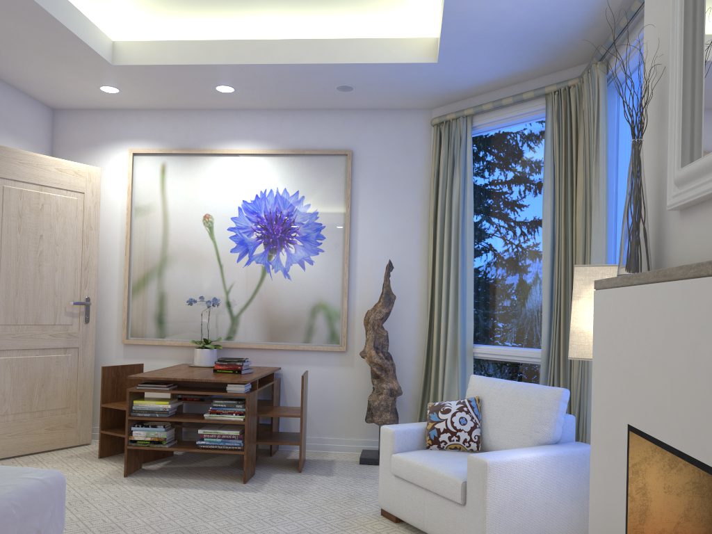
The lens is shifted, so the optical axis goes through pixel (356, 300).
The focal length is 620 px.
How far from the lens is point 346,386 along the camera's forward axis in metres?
4.47

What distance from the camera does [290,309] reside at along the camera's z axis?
177 inches

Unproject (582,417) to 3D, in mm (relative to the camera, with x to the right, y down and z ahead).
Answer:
(1224, 635, 3331)

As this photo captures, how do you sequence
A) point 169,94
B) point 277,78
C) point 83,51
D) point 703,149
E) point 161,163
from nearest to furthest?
point 703,149, point 83,51, point 277,78, point 169,94, point 161,163

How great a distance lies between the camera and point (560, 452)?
264 cm

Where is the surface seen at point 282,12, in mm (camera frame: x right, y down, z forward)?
(-439, -1724, 3687)

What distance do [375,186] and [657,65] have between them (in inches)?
117

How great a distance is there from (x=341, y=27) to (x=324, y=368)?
229cm

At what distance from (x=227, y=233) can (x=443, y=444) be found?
2398 millimetres

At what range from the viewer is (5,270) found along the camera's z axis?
3973mm

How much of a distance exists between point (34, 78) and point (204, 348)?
2108 mm

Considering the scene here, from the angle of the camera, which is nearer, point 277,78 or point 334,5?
point 334,5

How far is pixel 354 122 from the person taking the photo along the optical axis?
14.8 feet

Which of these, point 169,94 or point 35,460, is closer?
point 35,460

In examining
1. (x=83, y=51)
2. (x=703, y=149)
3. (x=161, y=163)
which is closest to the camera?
(x=703, y=149)

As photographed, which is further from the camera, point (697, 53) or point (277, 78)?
point (277, 78)

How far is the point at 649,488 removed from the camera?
1.44m

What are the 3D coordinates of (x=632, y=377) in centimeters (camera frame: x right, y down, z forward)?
(64, 18, 142)

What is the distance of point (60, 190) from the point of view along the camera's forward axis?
168 inches

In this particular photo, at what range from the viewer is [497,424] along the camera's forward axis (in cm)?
296

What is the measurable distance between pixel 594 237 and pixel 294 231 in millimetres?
2142

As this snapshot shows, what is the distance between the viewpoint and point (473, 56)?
3522mm

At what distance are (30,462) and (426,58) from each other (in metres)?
3.52
